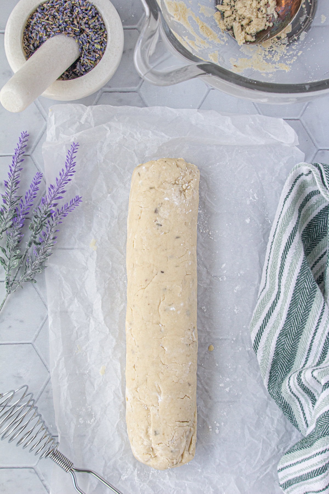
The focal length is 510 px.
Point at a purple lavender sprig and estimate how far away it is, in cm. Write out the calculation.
Position in the image: (54, 192)
Endpoints: (34, 235), (78, 144)
Apparent size = √((78 − 34)² + (235 − 144)²) = 101 px
Real size ≈ 8.7 cm
Depth = focal length × real size / apparent size = 510 × 8.7 / 101 = 43.9 cm
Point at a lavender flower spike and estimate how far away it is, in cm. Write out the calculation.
Position in the image: (62, 177)
Endpoints: (49, 206), (78, 143)
Apparent size = √((78 − 49)² + (206 − 143)²) = 69 px
Real size ≈ 5.9 cm
Depth = focal length × real size / apparent size = 510 × 5.9 / 69 = 43.6 cm
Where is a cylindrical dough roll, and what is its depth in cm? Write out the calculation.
Position in the image: (162, 313)
Endpoints: (160, 466), (162, 160)
Apparent size = √((162 − 160)² + (466 − 160)²) = 306 px
Real size ≈ 24.8 cm
Depth = focal length × real size / apparent size = 510 × 24.8 / 306 = 41.3 cm
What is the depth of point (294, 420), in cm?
43.7
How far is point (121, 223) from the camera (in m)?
0.45
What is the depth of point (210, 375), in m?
0.45
